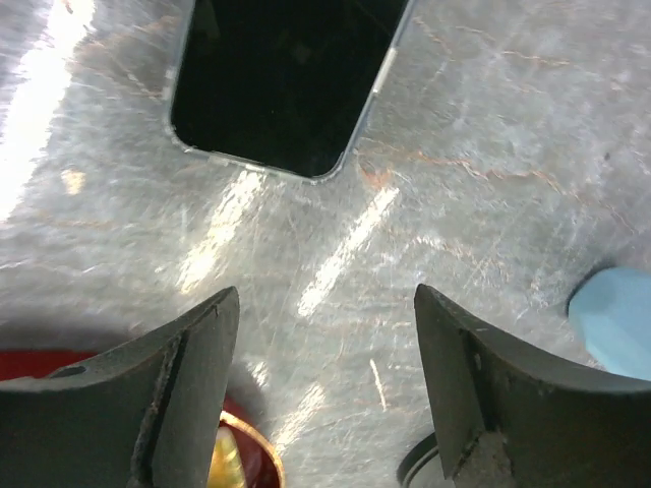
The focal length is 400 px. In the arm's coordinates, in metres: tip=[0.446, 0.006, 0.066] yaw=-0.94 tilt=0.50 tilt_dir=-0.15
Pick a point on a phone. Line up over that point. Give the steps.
Phone: pixel (286, 82)
Spot straight below the gripper: (289, 233)
Error right in the picture ≈ 0.000 m
Error up in the picture ≈ 0.069 m
Picture right, in the arm's axes = (cos(yaw), sin(yaw)) = (cos(-0.94), sin(-0.94)) = (0.590, -0.808)
Picture up, in the arm's axes = (-sin(yaw), cos(yaw)) = (0.808, 0.590)
Move = error right × picture right + error up × picture up = 0.000 × (0.590, -0.808) + 0.069 × (0.808, 0.590) = (0.056, 0.041) m
Target = tip + move = (0.446, 0.006) + (0.056, 0.041) = (0.502, 0.047) m
Distance to move = √(0.056² + 0.041²) = 0.069 m
Lined up already (within 0.02 m)? 0.069 ≥ 0.02, so no
